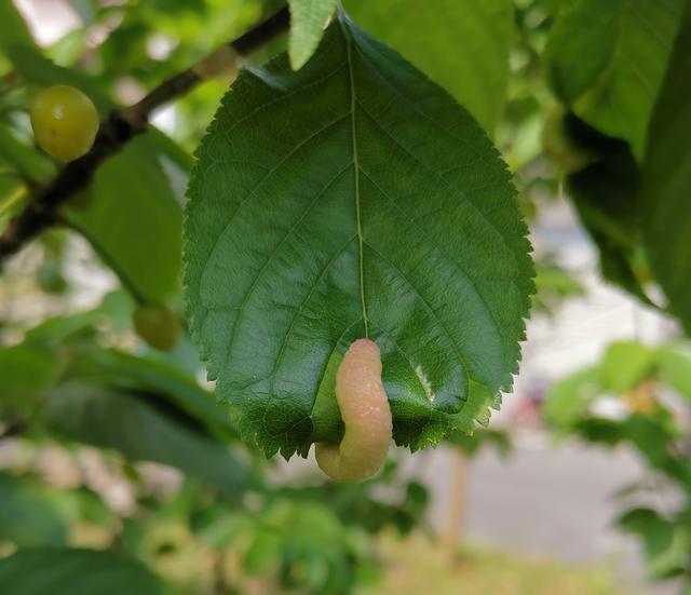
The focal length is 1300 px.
depth excess of the blurred green leaf near (143, 433) over the point at (442, 56) (m) = 0.08
depth of the green unripe cherry near (64, 122) (m) = 0.20
camera-to-point at (355, 59) distance (m) = 0.19
depth at the point at (411, 83) (m) = 0.19
